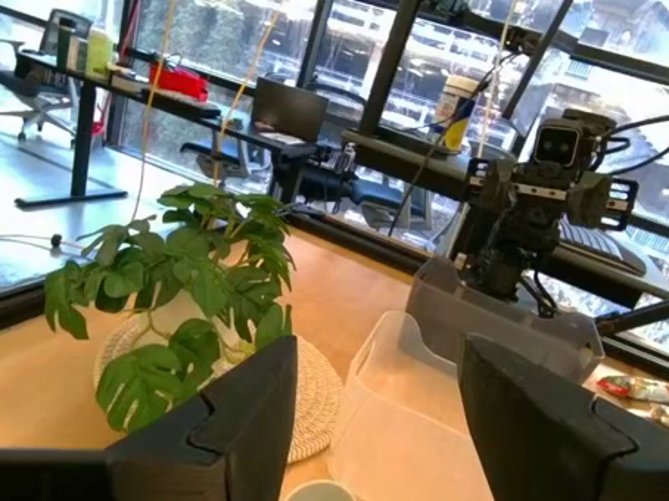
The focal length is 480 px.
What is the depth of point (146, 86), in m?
2.178
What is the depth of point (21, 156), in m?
3.201
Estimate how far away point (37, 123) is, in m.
3.574
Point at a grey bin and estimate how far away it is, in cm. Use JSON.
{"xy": [456, 311], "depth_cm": 49.1}
